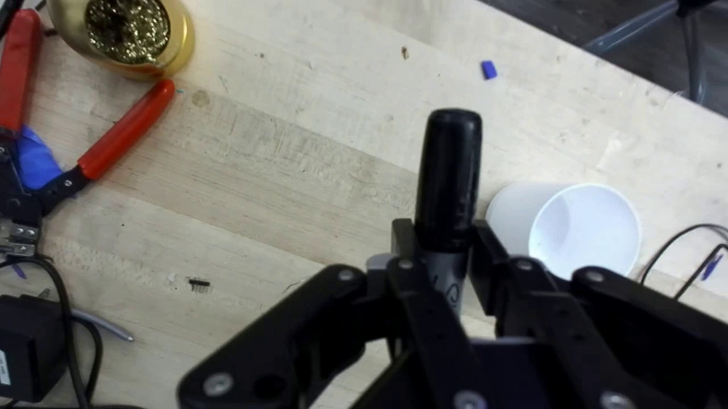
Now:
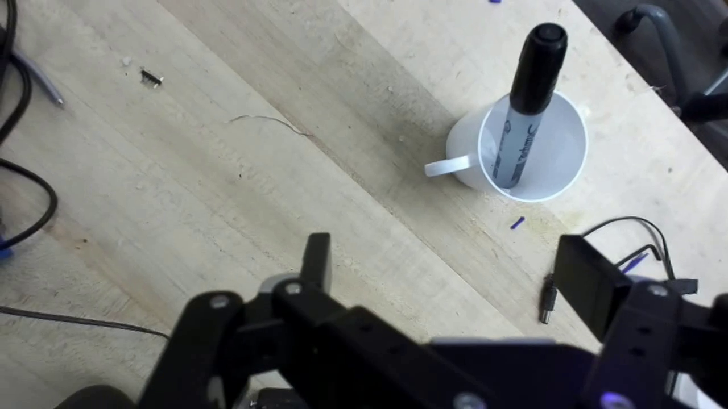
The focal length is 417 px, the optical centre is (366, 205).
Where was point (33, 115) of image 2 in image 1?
[110, 356]
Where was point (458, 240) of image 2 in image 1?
hidden
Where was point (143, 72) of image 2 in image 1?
[191, 281]
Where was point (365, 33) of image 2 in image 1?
[378, 160]
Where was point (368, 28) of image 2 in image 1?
[378, 154]
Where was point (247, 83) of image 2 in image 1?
[286, 251]
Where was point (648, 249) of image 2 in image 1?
[721, 249]
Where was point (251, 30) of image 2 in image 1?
[271, 203]
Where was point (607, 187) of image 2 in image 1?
[661, 206]
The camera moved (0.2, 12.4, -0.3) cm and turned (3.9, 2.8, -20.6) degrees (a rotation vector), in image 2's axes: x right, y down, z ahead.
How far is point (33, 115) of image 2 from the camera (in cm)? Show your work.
Same point in image 1: (110, 356)
Lens distortion: small
Corrected for the turn = (110, 356) rotated by (-3.9, -2.8, 20.6) degrees = (31, 284)
Disparity in y = 284 - 115 = 169 px
Pixels from centre = 284 - 205 = 79 px
Depth = (focal length * move down - pixels from centre * move ahead) / disparity = (417 * 12.4 - 79 * (-0.3)) / 169 = (5170.8 - (-23.7)) / 169 = 5194.5 / 169 = 30.7 cm
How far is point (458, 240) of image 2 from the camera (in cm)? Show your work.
Same point in image 1: hidden, so can't triangulate
Estimated depth ~ 34.9 cm
